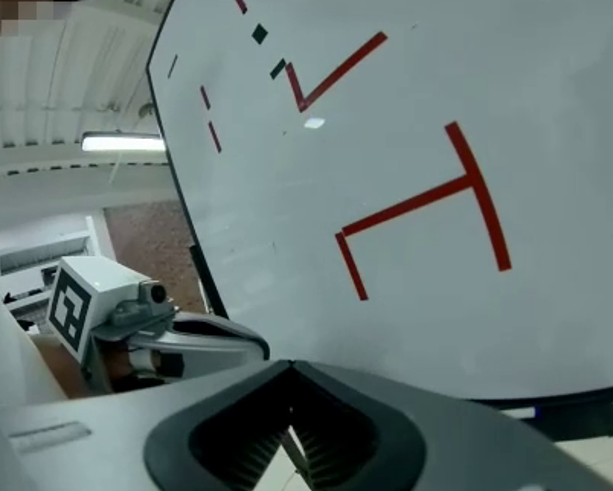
Query: Would you say the spot at pixel (x=136, y=401) lies more than 2.8 centimeters from where the camera is? True or false?
Result: True.
Query: Figure out whether the spot at pixel (x=476, y=266) or the spot at pixel (x=378, y=205) is nearer the camera. Tell me briefly.
Result: The spot at pixel (x=476, y=266), by the look of it.
Query: Estimate depth: the spot at pixel (x=166, y=218). No need to be exact. Tell me briefly.
Result: Somewhere near 346 centimeters.
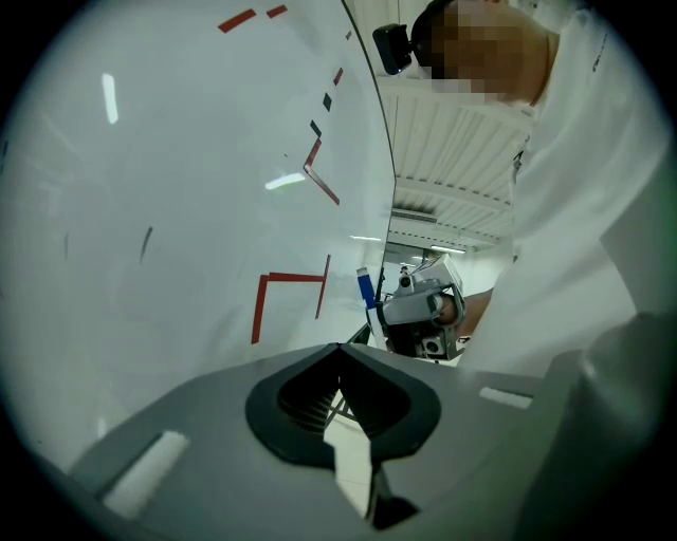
Query: Would you say the spot at pixel (x=481, y=261) lies more than 780 centimeters from where the camera is? True or false?
Result: False.
Query: Figure out whether the spot at pixel (x=426, y=302) or the spot at pixel (x=333, y=277) is nearer the camera. Tell me briefly.
Result: The spot at pixel (x=426, y=302), by the look of it.
Query: Estimate depth: the spot at pixel (x=427, y=226). No need to be exact. Tell me briefly.
Result: Somewhere near 398 centimeters.
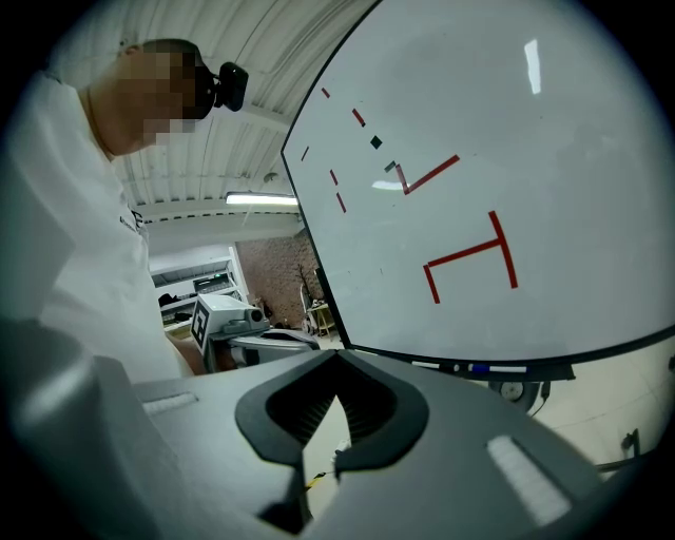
Query: Would you say the spot at pixel (x=478, y=303) lies more than 38 centimeters from where the camera is? True or false?
Result: False.
Query: Figure out whether the spot at pixel (x=257, y=290) or the spot at pixel (x=375, y=177) is nearer the camera. Tell me briefly.
Result: The spot at pixel (x=375, y=177), by the look of it.
Query: Estimate depth: the spot at pixel (x=286, y=225). No need to be exact. Tell me briefly.
Result: Somewhere near 309 centimeters.
